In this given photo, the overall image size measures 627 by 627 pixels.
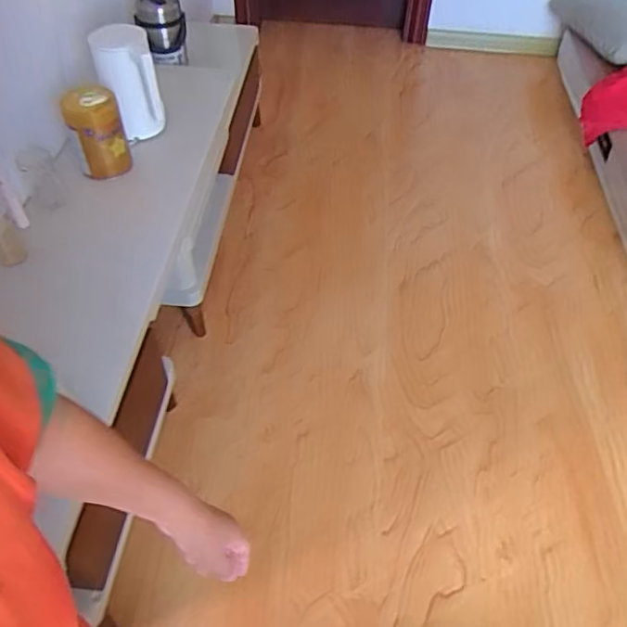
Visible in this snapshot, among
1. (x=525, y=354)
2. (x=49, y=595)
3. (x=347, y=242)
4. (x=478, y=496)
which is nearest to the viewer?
(x=49, y=595)

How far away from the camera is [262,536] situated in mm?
1321

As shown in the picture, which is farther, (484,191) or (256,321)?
(484,191)

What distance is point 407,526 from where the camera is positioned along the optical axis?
132.9 centimetres

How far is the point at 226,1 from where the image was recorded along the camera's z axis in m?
2.599

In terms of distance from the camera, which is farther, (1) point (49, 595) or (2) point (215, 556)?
(2) point (215, 556)

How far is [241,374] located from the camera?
1.589m

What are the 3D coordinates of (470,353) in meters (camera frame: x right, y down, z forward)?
(0.456, 0.117, 1.647)

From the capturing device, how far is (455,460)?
4.750ft

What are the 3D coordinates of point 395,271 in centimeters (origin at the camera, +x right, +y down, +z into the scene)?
(27.0, -13.9, 186.9)

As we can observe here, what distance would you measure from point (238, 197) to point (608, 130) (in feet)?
4.518

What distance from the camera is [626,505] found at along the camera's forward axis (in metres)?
1.372

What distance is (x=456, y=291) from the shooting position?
1.817m

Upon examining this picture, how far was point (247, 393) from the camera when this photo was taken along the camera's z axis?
60.90 inches

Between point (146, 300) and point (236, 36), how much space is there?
100.8 centimetres

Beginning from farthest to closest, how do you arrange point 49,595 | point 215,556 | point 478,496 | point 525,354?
point 525,354
point 478,496
point 215,556
point 49,595

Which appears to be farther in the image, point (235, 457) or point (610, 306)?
point (610, 306)

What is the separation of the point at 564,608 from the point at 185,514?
102.9cm

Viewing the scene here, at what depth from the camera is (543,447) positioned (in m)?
1.465

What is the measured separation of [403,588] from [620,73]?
2.039 m

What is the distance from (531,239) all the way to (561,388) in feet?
2.005

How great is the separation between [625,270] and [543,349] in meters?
0.446

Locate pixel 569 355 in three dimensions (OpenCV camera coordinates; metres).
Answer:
(0.750, 0.124, 1.666)
